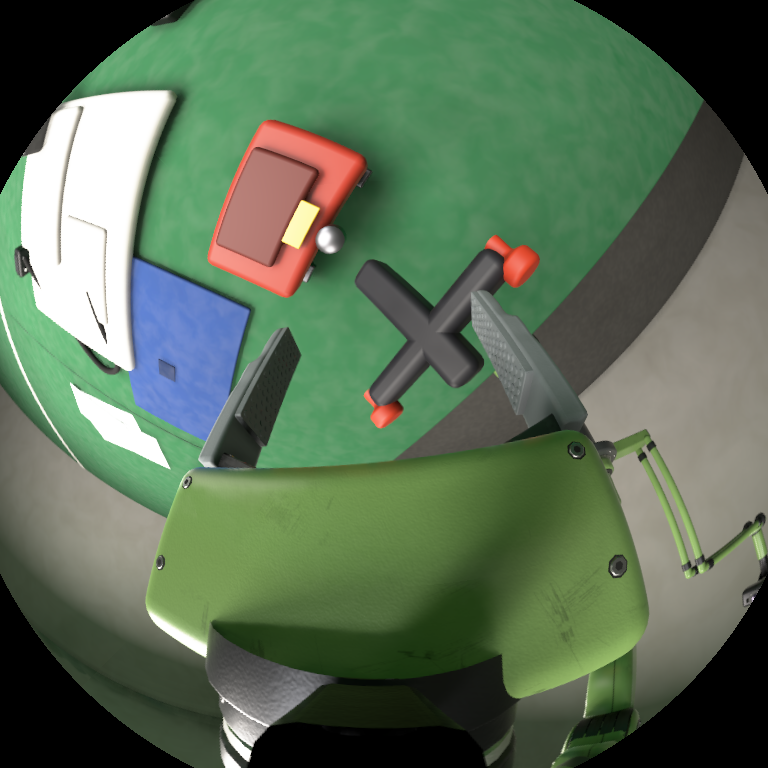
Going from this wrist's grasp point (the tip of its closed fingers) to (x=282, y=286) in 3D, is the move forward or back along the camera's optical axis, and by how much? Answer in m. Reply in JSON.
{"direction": "forward", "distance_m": 0.128}

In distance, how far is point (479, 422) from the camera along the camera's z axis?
67.28 inches

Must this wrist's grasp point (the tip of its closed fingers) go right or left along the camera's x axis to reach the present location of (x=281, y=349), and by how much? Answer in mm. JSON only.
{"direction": "left", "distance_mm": 53}

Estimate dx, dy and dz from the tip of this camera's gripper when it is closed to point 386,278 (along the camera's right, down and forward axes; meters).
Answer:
(0.005, -0.049, 0.048)

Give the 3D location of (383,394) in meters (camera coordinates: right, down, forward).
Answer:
(0.000, 0.009, 0.214)

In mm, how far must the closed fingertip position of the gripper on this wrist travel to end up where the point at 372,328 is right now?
278

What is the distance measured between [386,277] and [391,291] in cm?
1.3

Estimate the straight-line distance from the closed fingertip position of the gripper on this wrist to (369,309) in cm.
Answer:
26.3

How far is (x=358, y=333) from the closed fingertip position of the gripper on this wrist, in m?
0.284

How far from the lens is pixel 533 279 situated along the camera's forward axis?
1.146 feet

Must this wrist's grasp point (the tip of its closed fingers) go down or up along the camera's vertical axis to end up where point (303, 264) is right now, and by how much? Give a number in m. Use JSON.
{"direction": "up", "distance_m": 0.100}

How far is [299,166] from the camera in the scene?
0.572ft

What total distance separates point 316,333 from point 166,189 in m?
0.376

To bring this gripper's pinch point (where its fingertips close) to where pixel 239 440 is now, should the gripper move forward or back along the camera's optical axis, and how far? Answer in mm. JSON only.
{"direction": "back", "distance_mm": 51}

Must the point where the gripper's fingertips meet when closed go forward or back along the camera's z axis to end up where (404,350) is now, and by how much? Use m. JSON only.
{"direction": "forward", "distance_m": 0.052}

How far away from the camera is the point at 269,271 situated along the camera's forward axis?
10.11 inches

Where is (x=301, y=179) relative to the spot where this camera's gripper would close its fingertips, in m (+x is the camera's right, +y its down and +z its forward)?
(-0.076, -0.162, 0.041)

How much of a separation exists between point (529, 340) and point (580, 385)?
77.62 inches

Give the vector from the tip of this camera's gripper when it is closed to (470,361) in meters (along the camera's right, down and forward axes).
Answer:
(0.061, 0.019, 0.024)

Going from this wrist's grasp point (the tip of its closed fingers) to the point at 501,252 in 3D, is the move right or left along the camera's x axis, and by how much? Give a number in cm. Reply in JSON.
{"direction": "right", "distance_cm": 8.0}
